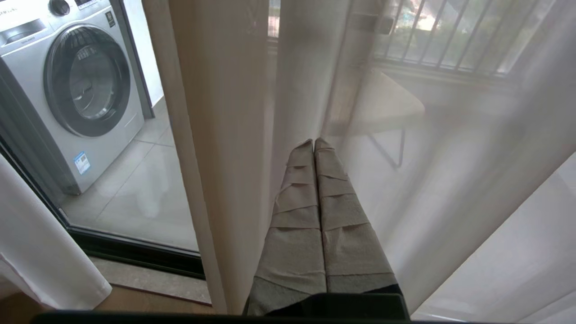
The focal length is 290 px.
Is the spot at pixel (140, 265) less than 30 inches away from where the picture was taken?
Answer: No.
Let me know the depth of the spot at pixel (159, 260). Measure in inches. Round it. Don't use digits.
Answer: Forty-four inches.
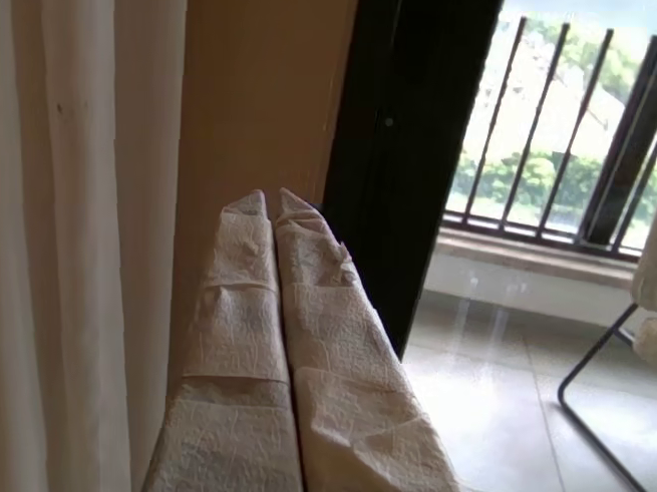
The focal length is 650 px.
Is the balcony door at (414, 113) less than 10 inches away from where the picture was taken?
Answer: No.
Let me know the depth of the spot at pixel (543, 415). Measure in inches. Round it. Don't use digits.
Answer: Seventy-eight inches.
